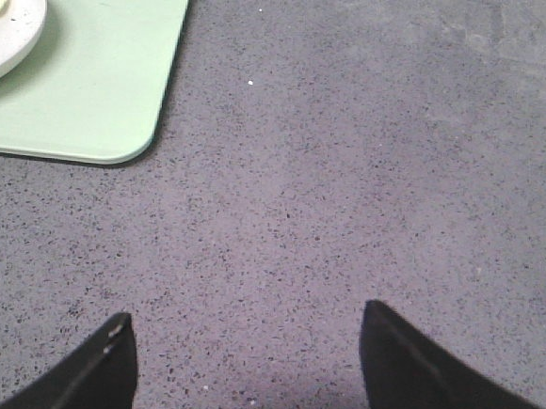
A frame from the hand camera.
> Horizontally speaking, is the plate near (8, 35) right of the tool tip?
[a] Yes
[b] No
b
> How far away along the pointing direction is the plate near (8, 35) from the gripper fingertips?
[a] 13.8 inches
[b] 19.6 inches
a
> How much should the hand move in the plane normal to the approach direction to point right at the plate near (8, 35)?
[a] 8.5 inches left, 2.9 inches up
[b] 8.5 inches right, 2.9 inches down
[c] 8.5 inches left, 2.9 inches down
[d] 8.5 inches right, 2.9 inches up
a
